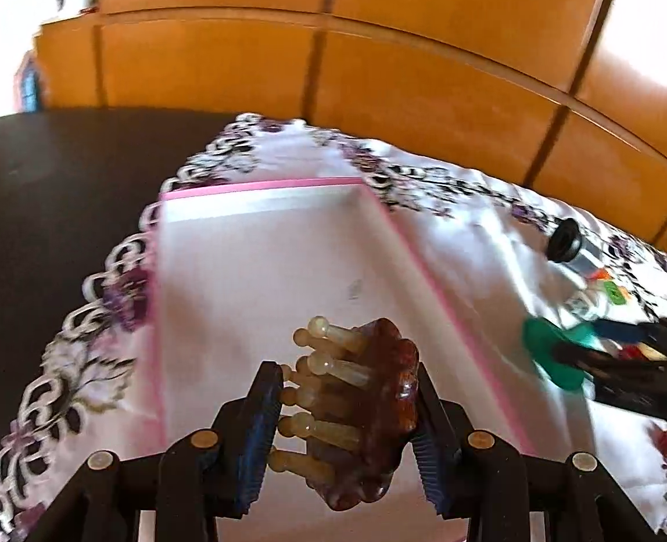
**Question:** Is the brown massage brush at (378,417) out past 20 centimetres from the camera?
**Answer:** No.

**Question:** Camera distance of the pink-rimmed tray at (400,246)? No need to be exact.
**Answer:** 29 centimetres.

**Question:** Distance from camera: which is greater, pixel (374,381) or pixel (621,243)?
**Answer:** Pixel (621,243).

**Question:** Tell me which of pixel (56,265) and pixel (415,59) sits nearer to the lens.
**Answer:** Pixel (56,265).

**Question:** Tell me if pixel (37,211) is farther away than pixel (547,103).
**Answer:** No.

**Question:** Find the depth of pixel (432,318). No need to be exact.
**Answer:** 25 centimetres.

